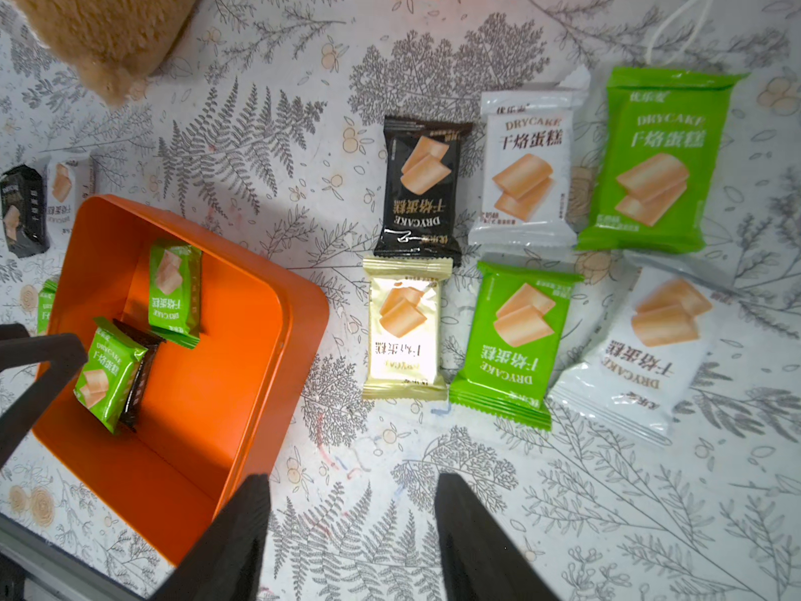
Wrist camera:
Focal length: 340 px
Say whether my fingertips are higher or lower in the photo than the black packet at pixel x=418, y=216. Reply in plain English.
In the photo, the fingertips appear lower than the black packet at pixel x=418, y=216.
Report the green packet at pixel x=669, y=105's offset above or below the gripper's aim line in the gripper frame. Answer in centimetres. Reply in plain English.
The up/down move of the end effector in its own frame that lines it up with the green packet at pixel x=669, y=105 is 9.4 centimetres up.
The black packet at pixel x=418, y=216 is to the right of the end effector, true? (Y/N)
Y.
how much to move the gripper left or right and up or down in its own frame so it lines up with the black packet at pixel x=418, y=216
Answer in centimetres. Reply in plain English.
To line the gripper up with the black packet at pixel x=418, y=216 in its own frame, it should move 3.8 centimetres right and 4.0 centimetres up.
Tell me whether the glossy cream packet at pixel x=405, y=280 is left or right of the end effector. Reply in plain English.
In the photo, the glossy cream packet at pixel x=405, y=280 is found to the right of the gripper.
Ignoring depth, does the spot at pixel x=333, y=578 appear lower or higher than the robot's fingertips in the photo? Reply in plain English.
The spot at pixel x=333, y=578 is lower in the photo.
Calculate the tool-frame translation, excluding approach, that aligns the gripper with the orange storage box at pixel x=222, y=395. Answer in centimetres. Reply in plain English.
The sideways and vertical offset from the gripper's axis to the orange storage box at pixel x=222, y=395 is 10.6 centimetres left and 9.5 centimetres down.
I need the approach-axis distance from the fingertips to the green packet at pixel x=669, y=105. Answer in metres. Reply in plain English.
The approach-axis offset between the TCP and the green packet at pixel x=669, y=105 is 0.123 metres.
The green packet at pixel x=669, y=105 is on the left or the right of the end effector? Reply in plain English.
To center on the green packet at pixel x=669, y=105, the arm must translate right.
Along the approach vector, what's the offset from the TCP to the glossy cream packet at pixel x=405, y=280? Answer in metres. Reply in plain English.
Looking down the gripper's axis, the fingertips are behind the glossy cream packet at pixel x=405, y=280 by 0.123 metres.
